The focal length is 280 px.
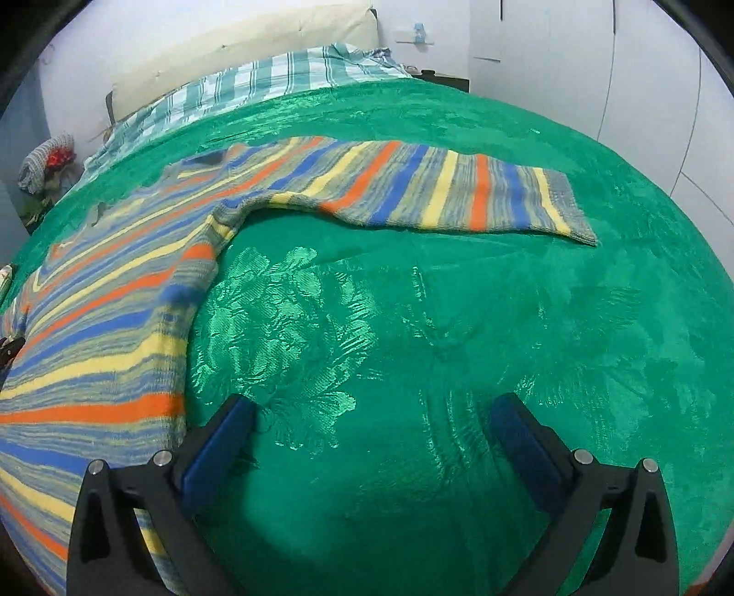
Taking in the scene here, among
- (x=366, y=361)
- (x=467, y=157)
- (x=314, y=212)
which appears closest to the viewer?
(x=366, y=361)

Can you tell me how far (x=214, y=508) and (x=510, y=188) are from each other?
24.4cm

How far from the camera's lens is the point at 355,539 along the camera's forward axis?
2.67 inches

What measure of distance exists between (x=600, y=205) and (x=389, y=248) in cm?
19.2

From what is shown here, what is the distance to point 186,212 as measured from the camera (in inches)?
6.83

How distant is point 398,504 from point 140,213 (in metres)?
0.317

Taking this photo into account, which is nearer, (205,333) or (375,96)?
(205,333)

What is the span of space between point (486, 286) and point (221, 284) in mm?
132

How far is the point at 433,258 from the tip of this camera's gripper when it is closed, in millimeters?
71

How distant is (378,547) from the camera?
66mm

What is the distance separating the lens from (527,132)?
25.6 centimetres

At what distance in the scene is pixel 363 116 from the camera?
1.041ft

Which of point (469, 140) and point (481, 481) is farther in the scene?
point (469, 140)

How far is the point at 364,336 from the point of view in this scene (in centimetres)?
11.2

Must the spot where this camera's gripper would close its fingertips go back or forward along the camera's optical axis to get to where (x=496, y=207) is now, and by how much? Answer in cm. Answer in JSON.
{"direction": "forward", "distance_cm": 2.8}

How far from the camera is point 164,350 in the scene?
0.100 meters

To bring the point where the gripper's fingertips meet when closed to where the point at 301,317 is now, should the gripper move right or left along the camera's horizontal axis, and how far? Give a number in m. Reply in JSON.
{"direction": "left", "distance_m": 0.031}

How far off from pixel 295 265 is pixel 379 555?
0.129 m

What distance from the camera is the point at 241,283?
0.132m

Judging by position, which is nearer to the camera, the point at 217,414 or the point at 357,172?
the point at 217,414

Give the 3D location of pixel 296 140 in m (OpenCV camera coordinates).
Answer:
(-0.077, -0.179, 0.244)

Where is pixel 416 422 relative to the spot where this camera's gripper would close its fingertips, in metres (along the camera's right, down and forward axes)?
(0.014, 0.001, -0.037)

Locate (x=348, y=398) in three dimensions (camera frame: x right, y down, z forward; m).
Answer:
(-0.008, 0.030, 0.099)

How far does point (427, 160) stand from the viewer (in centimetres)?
19.8

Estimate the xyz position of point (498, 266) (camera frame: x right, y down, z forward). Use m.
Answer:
(0.064, -0.024, 0.130)

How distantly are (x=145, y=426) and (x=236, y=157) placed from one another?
25.8 centimetres

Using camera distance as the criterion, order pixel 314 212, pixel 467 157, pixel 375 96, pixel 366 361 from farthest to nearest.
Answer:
pixel 375 96 > pixel 467 157 > pixel 314 212 > pixel 366 361
